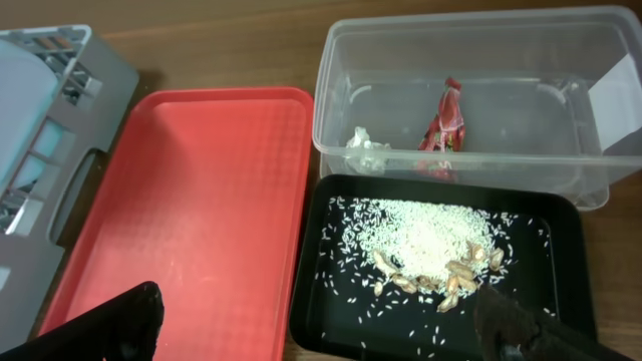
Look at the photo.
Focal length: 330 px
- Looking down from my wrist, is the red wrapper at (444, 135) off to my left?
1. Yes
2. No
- 2. No
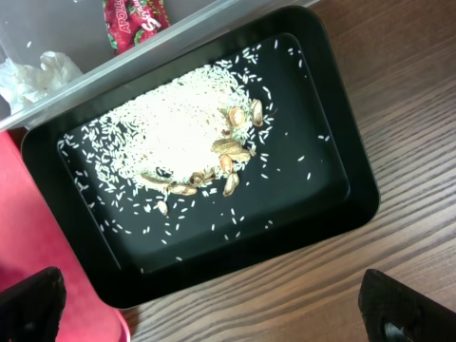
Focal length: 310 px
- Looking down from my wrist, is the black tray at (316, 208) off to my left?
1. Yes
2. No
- 2. No
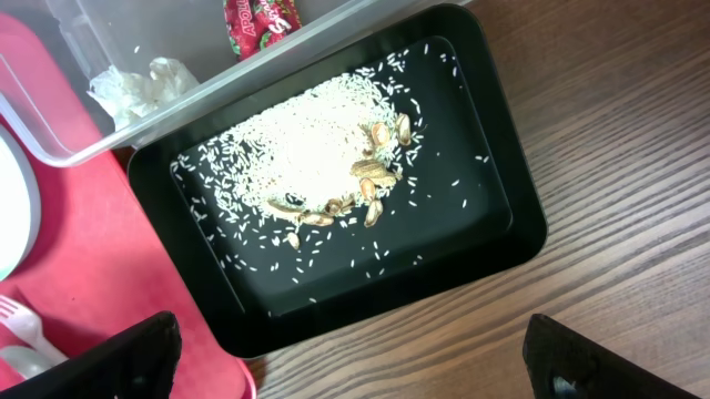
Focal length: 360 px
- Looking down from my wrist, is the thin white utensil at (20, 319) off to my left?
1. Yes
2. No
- 1. Yes
